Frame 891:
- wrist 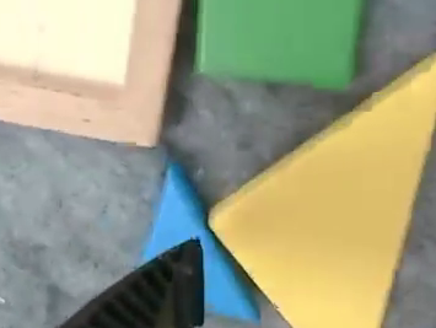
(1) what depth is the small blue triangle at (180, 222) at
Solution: Approximately 14.0 cm.
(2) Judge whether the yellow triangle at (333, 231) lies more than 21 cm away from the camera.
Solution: No.
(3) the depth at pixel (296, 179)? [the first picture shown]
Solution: Approximately 13.3 cm.
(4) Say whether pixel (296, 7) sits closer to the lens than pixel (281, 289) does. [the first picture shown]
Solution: Yes.
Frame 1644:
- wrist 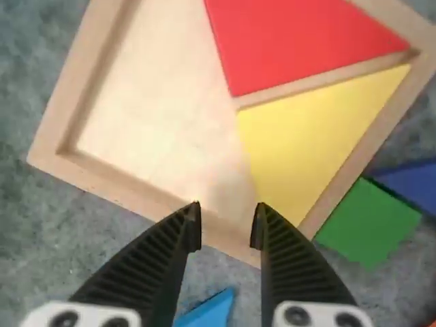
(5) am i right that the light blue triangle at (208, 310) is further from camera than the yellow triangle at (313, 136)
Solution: Yes.
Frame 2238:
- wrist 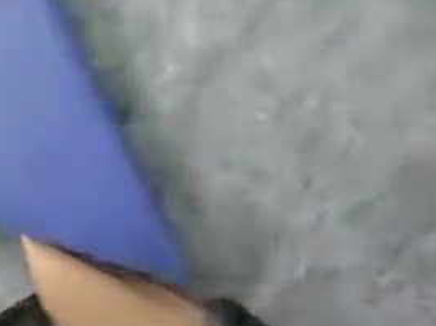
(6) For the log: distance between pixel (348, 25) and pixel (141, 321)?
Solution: Approximately 5.3 cm.
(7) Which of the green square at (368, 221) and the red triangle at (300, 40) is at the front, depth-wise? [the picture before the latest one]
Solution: The red triangle.
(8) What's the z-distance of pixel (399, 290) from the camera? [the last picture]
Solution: Approximately 12.7 cm.
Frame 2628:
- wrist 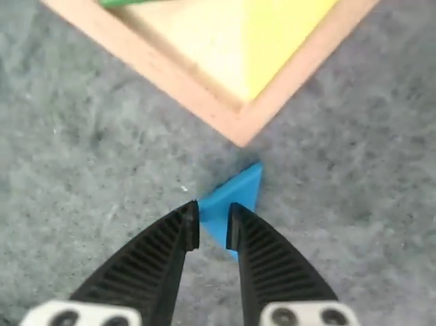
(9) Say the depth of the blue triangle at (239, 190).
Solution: Approximately 11.9 cm.
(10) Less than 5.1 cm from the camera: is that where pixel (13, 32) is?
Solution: No.
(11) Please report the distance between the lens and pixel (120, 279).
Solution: Approximately 8.6 cm.
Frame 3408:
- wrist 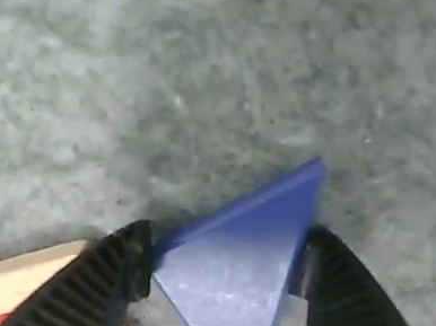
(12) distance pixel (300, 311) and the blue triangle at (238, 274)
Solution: Approximately 2.4 cm.
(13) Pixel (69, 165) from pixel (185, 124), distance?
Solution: Approximately 3.0 cm.
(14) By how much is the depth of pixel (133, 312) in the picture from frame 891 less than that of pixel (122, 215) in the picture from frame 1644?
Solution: 4.2 cm.
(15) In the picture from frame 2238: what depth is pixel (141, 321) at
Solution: Approximately 11.2 cm.
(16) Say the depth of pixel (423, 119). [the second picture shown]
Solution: Approximately 13.2 cm.
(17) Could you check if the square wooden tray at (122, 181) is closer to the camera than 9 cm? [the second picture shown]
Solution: No.
